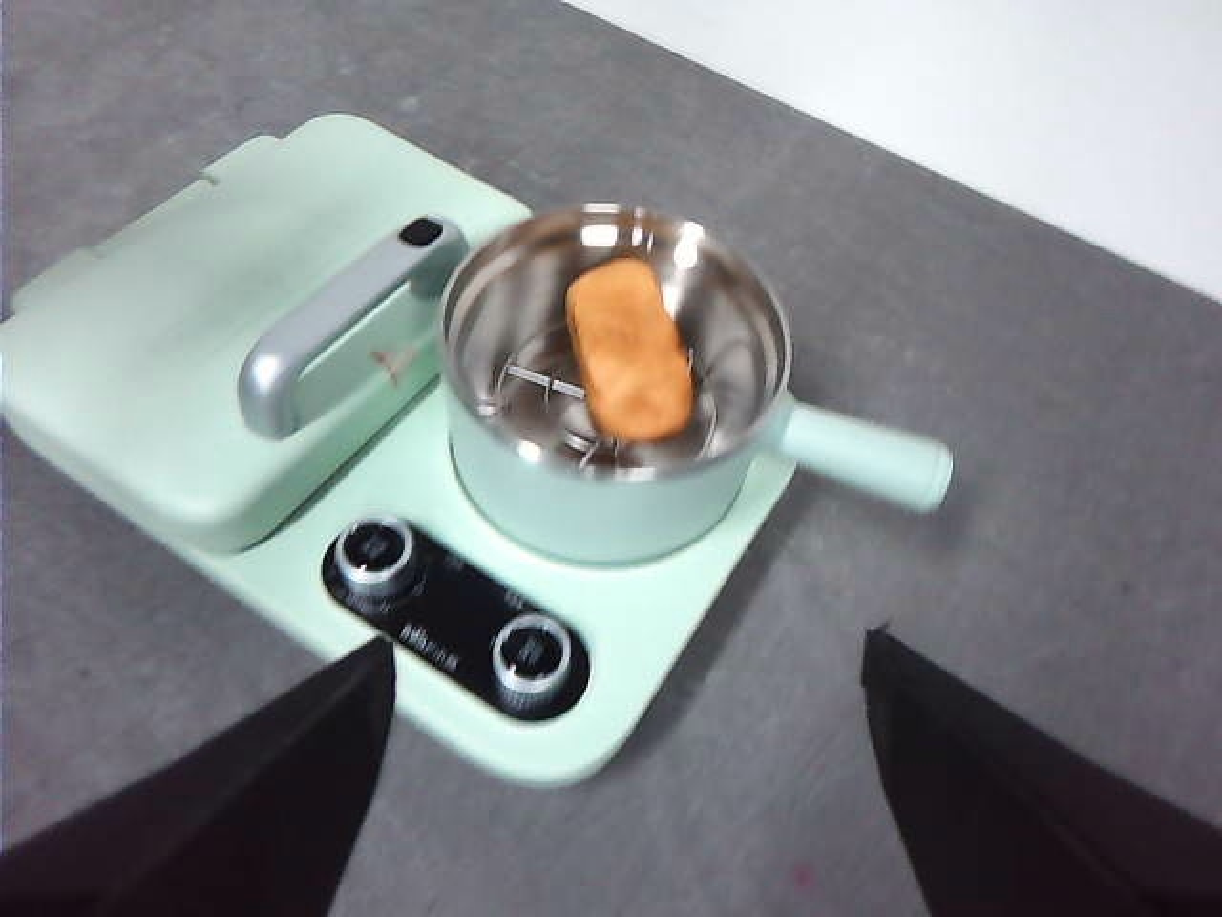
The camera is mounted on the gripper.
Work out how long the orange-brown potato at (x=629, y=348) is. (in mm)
roughly 87 mm
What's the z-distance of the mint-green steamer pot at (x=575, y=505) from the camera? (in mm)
roughly 359 mm
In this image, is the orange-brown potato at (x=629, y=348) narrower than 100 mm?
yes
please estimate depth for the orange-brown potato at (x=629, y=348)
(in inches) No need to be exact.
roughly 15 in
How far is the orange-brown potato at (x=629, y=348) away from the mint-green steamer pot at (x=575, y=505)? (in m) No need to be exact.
roughly 0.07 m
